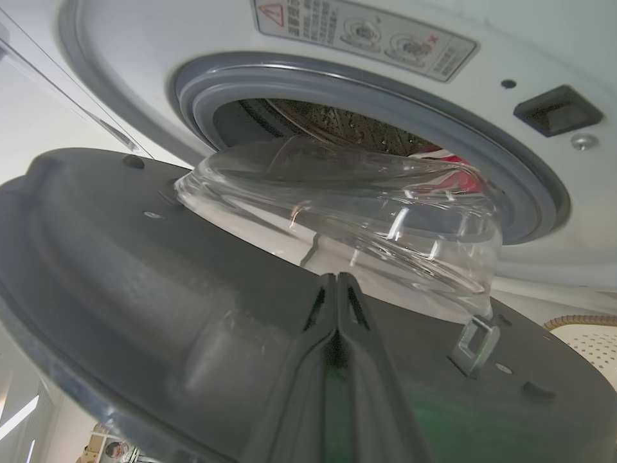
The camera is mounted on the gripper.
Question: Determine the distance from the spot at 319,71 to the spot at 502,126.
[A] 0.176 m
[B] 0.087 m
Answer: [B] 0.087 m

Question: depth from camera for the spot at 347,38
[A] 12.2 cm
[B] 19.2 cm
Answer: [A] 12.2 cm

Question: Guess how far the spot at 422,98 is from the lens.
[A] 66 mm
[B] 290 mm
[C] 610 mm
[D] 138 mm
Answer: [D] 138 mm

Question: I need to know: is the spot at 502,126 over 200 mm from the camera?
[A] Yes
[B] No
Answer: [B] No

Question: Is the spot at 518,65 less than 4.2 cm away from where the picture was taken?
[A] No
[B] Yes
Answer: [A] No

